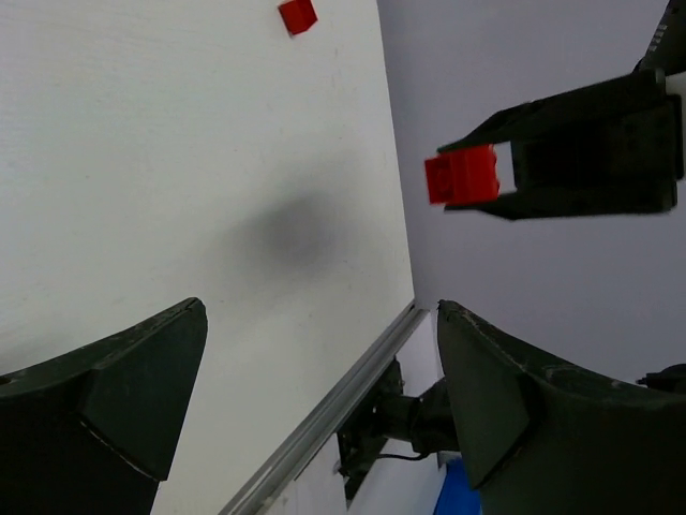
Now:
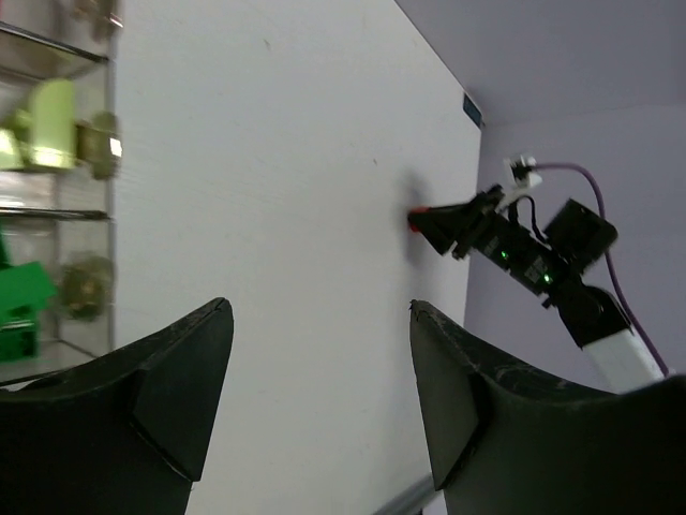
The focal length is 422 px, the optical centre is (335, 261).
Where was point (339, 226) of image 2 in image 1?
[163, 39]
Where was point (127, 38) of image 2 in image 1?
out of view
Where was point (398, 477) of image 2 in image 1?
[359, 336]
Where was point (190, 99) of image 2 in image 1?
out of view
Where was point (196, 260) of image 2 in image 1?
out of view
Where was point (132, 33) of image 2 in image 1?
out of view
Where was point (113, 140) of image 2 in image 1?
out of view
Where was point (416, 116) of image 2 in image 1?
out of view
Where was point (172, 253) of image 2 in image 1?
out of view
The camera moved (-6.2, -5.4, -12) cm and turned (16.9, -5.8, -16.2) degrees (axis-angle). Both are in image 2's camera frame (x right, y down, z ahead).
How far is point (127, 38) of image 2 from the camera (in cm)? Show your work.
Match in image 1: out of view, so can't triangulate
Estimated depth ~ 27.9 cm
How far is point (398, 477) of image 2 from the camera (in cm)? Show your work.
Match in image 1: (359, 336)
Lens distortion: small
Corrected for the turn = (359, 336) rotated by (-16.9, 5.8, 16.2) degrees = (363, 486)
Disparity in x = 363 - 398 = -35 px
Pixels from centre = 363 - 335 = 28 px
Depth = (focal length * move right - pixels from centre * move ahead) / disparity = (422 * (-6.2) - 28 * (-12)) / (-35) = (-2616.4 - (-336)) / (-35) = -2280.4 / (-35) = 65.2 cm
